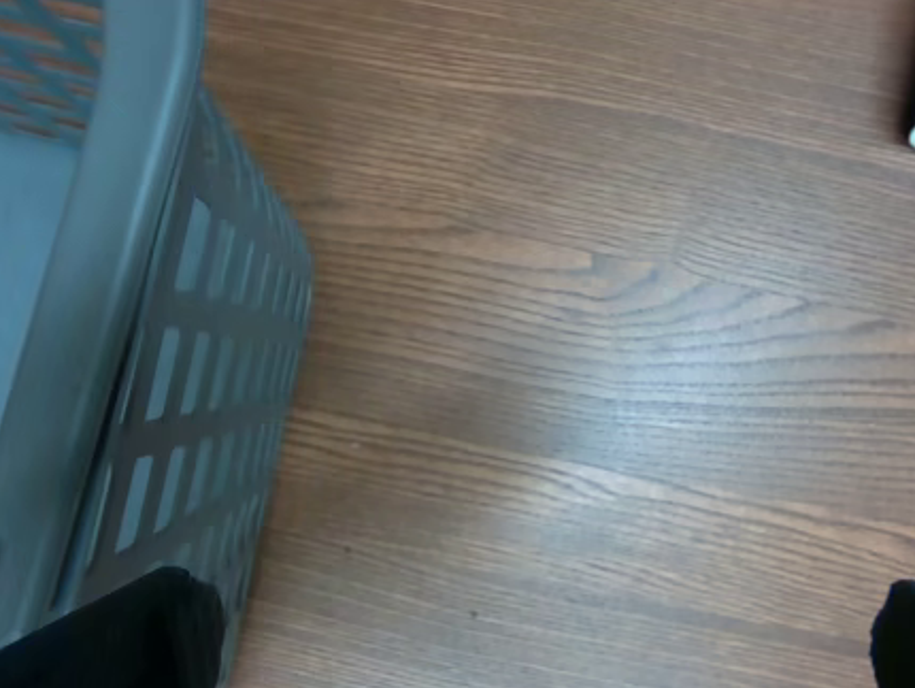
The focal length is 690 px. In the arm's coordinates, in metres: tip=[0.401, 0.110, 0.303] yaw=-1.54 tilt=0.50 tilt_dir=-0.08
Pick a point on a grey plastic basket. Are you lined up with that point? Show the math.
Grey plastic basket: pixel (84, 256)
Spot straight below the gripper: (505, 448)
Offset right in the image ≈ -0.075 m
Offset up in the image ≈ 0.052 m
Image right, in the arm's axes = (cos(yaw), sin(yaw)) = (cos(-1.54), sin(-1.54)) = (0.031, -1.000)
Image up, in the arm's axes = (-sin(yaw), cos(yaw)) = (1.000, 0.031)
Move = offset right × image right + offset up × image up = -0.075 × (0.031, -1.000) + 0.052 × (1.000, 0.031) = (0.050, 0.077) m
New position = tip + move = (0.401, 0.110) + (0.050, 0.077) = (0.451, 0.187) m
Length of the move = √(0.050² + 0.077²) = 0.092 m
Lined up (within 0.02 m)? 0.092 ≥ 0.02, so no
